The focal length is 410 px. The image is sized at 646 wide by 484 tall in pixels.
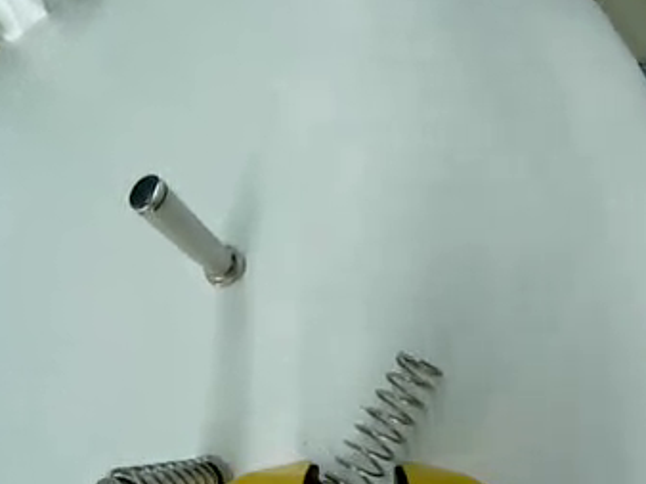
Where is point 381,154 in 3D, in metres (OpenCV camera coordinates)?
(0.024, -0.037, 0.165)

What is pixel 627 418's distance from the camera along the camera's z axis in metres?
0.102

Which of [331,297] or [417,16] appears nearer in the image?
[331,297]

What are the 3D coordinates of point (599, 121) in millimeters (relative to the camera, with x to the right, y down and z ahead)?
(128, -62, 155)

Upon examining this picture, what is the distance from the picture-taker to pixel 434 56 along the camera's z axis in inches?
7.34

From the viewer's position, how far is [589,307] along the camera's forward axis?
12.2 cm

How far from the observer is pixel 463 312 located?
5.15 inches

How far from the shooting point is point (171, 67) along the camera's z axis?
0.737 feet

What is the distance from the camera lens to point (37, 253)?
185mm

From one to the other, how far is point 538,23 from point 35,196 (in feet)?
1.042

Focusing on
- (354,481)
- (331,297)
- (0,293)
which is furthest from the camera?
(0,293)

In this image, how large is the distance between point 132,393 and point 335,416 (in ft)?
0.270

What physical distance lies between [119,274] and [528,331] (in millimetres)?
168

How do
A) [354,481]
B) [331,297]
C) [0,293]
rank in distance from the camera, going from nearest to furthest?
[354,481] < [331,297] < [0,293]

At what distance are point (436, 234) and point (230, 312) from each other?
0.082 meters

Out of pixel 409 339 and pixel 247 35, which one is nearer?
pixel 409 339

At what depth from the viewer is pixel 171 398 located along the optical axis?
137 millimetres

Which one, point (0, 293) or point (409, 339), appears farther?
point (0, 293)

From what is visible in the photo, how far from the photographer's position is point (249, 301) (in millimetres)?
148

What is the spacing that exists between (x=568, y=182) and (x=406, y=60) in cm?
9.9

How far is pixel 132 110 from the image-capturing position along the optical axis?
21.4cm

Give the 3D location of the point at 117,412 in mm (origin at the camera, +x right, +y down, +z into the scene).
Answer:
(-85, 66, 139)

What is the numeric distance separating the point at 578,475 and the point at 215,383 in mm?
133
